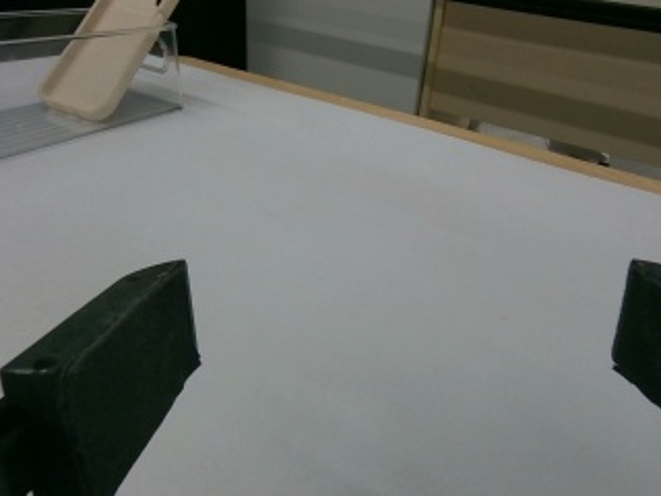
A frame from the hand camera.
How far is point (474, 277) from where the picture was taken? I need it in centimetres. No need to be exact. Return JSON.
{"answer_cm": 24}

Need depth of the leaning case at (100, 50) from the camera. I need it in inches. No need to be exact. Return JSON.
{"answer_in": 14}

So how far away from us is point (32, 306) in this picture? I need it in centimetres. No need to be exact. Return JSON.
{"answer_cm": 21}

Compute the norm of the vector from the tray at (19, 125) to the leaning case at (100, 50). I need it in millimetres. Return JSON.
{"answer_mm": 88}

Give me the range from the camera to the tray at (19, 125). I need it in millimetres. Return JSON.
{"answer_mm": 374}

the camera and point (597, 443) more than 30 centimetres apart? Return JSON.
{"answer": false}

